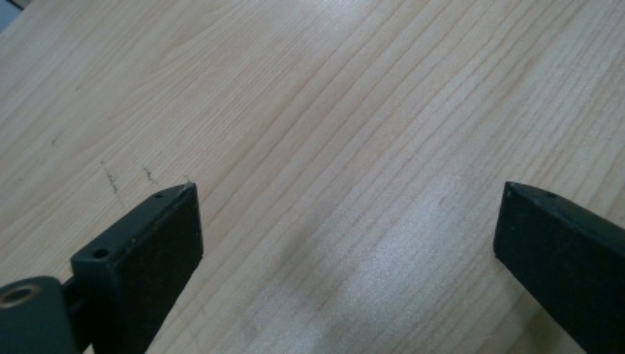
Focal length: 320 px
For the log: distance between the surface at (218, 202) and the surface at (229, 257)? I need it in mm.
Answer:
~27 millimetres
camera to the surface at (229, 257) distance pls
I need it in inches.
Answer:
About 5.5 inches from the camera.
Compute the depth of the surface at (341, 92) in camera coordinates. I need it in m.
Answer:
Roughly 0.149 metres from the viewpoint.
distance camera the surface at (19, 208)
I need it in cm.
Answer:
Approximately 20.4 centimetres.
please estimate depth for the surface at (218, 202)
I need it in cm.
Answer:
Close to 15.2 centimetres.
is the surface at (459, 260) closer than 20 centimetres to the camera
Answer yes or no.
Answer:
Yes
